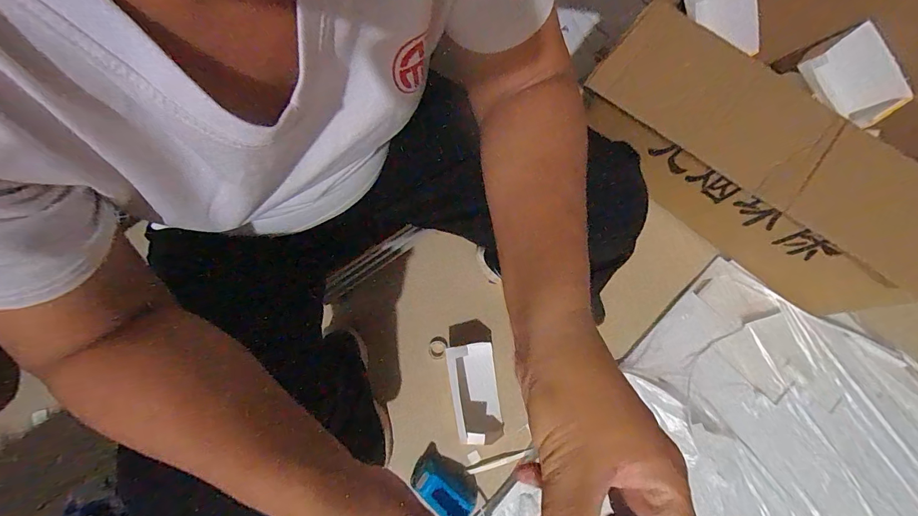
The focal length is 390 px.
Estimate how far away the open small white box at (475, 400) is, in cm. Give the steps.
Edges: (467, 344), (483, 444)
True size: about 18.6 cm
Apparent size = sqrt((483 - 467)^2 + (444 - 344)^2) = 101 px
Distance from the camera = focal length * true size / apparent size = 390 * 18.6 / 101 = 71.8 cm
